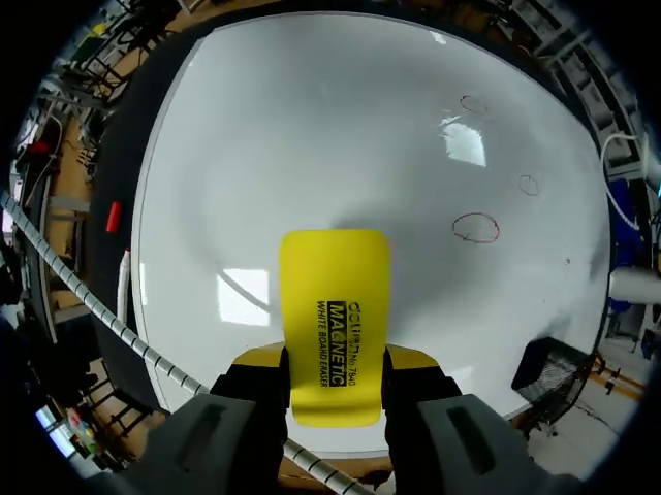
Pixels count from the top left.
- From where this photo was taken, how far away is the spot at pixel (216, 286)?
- approximately 16.7 cm
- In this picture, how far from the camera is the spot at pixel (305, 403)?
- approximately 8.5 cm
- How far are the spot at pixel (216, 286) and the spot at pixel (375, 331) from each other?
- approximately 14.5 cm
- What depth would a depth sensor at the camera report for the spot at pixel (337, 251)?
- approximately 8.7 cm
